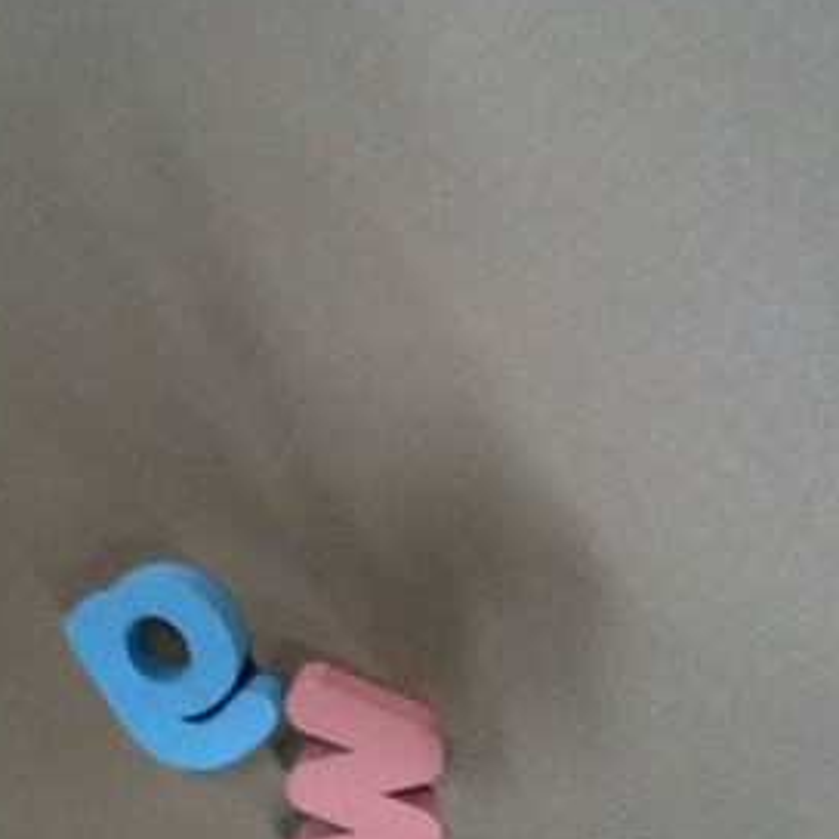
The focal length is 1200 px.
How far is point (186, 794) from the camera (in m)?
0.196
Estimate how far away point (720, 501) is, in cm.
17.3
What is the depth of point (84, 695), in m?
0.194
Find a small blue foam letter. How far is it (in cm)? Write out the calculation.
Location: (202, 707)
Opposite edges: (124, 579), (235, 760)
Apparent size = sqrt((235 - 124)^2 + (760 - 579)^2) = 212 px
True size: about 3.3 cm
Distance = focal length * true size / apparent size = 1200 * 3.3 / 212 = 18.7 cm
